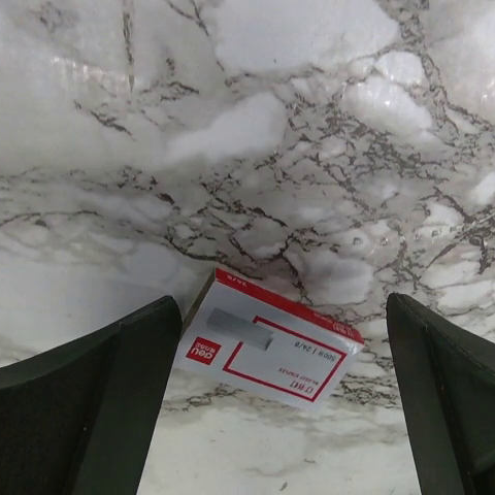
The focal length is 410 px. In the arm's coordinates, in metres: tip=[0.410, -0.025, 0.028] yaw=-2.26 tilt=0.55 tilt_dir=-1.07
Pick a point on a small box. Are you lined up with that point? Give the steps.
Small box: at (253, 339)
Going straight down, the gripper lands at: (278, 294)
Offset right in the image ~ -0.012 m
Offset up in the image ~ -0.017 m
Image right, in the arm's axes = (cos(yaw), sin(yaw)) = (cos(-2.26), sin(-2.26)) = (-0.636, -0.772)
Image up, in the arm's axes = (-sin(yaw), cos(yaw)) = (0.772, -0.636)
Move = offset right * image right + offset up * image up = -0.012 * (-0.636, -0.772) + (-0.017) * (0.772, -0.636) = (-0.005, 0.020) m
Goal = tip + move = (0.410, -0.025) + (-0.005, 0.020) = (0.405, -0.005) m
Length of the move = sqrt((-0.005)**2 + 0.020**2) = 0.021 m
Lined up (within 0.02 m)? 0.021 >= 0.02, so no
